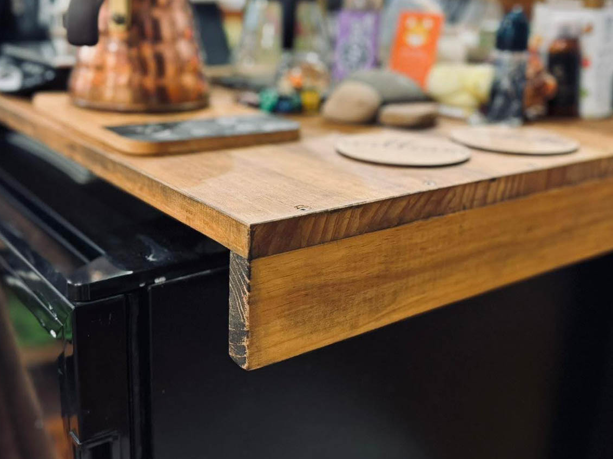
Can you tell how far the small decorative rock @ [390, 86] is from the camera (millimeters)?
1043
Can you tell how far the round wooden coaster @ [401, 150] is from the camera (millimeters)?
911
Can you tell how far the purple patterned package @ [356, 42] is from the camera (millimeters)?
1187
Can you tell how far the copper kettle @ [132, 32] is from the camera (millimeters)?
1012
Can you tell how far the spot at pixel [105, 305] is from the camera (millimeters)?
817
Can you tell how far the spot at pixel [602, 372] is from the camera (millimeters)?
1081
